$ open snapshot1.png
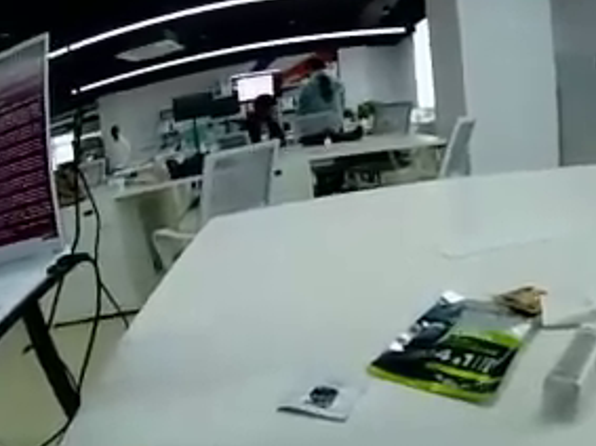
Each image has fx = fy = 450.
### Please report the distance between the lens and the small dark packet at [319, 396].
0.345 m

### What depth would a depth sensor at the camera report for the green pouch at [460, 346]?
0.364 m

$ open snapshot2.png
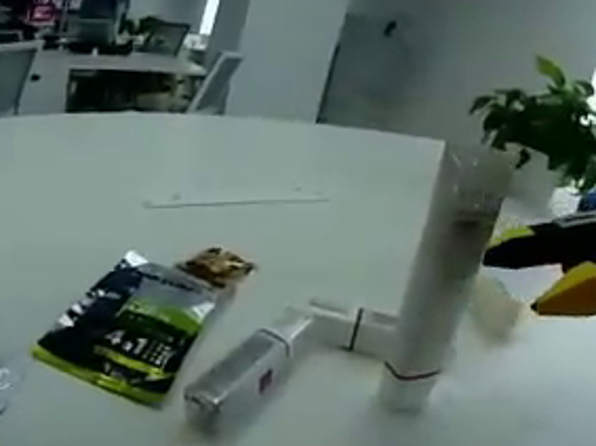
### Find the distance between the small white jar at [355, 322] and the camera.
0.339 m

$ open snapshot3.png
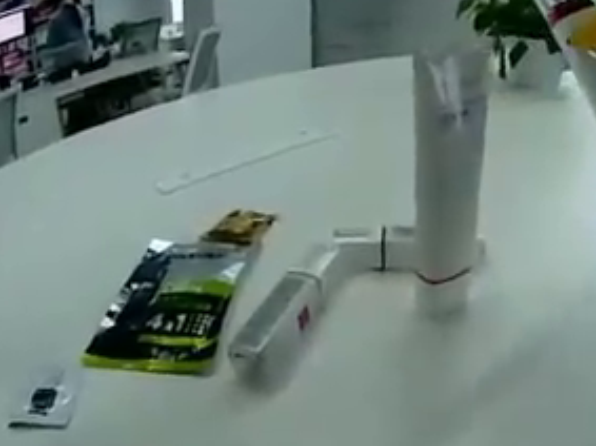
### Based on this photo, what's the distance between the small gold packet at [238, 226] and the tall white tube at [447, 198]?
0.245 m

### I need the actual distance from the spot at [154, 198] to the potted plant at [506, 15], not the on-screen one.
0.861 m

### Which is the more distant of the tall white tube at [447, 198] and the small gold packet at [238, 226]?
the small gold packet

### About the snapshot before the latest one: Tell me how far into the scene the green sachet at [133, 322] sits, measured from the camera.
0.328 m

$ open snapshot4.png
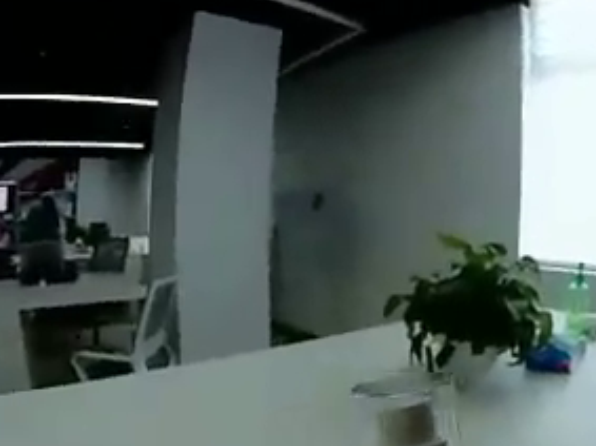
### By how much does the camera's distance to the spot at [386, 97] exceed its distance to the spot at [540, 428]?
2.567 m

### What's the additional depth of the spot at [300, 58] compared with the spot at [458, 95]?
1.327 m

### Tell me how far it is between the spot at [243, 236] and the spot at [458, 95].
1.770 m

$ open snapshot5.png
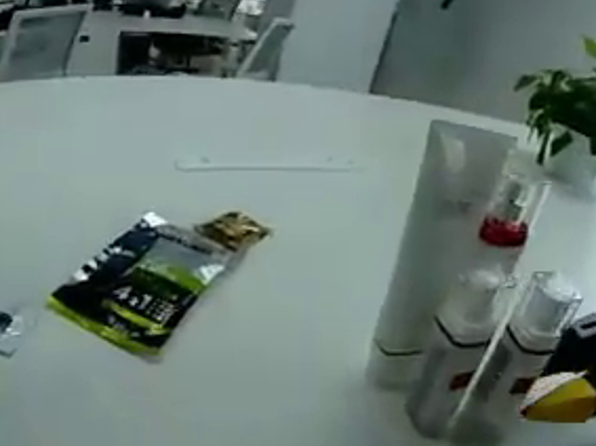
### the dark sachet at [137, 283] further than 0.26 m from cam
yes

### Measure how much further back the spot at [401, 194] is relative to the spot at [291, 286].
0.234 m

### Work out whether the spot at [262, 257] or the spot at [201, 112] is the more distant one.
the spot at [201, 112]

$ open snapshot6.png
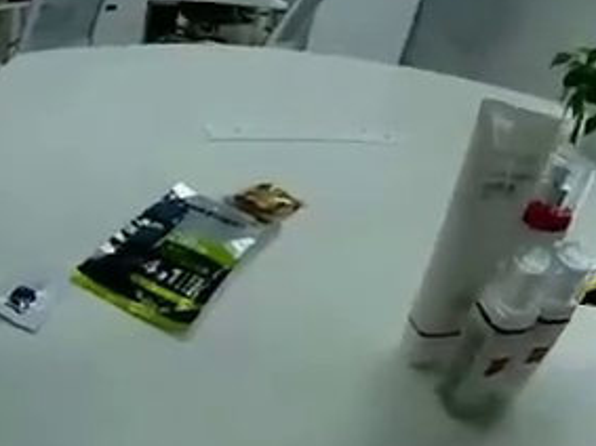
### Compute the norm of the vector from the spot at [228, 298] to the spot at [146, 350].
0.077 m

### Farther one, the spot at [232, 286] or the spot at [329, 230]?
the spot at [329, 230]

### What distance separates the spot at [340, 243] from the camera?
0.411 m

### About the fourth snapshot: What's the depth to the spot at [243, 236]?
3.203 m

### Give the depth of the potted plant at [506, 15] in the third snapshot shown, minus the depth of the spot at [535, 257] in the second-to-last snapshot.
0.362 m

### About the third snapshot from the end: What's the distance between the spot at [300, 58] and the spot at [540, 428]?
3.942 m

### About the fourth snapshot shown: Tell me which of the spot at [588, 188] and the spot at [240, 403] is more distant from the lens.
the spot at [588, 188]

